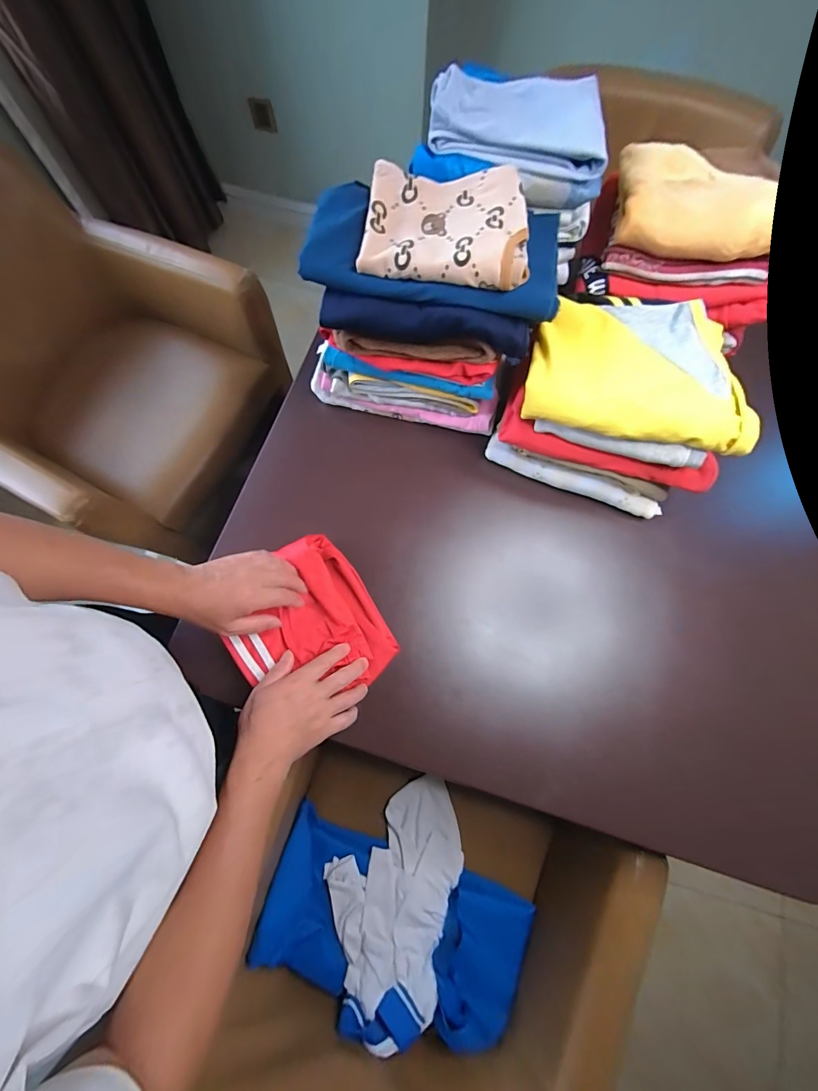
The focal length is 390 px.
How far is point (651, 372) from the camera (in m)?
0.482
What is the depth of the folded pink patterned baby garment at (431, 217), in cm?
46.4
